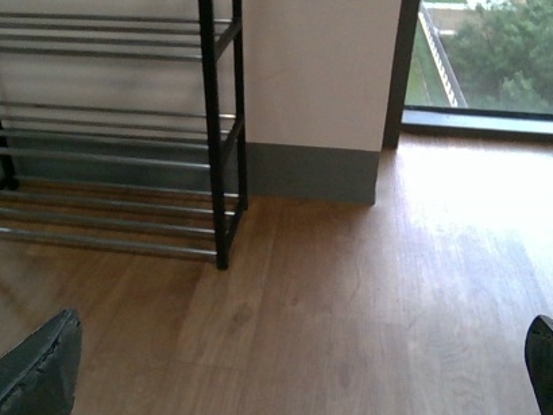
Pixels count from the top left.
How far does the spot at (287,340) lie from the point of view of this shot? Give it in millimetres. approx. 776 millimetres
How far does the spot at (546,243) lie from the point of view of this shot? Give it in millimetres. approx. 987 millimetres
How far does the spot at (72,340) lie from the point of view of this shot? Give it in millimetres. approx. 91 millimetres
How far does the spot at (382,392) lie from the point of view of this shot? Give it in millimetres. approx. 706 millimetres
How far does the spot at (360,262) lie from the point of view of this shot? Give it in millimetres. approx. 926 millimetres
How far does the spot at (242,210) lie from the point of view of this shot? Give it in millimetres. approx. 1035 millimetres
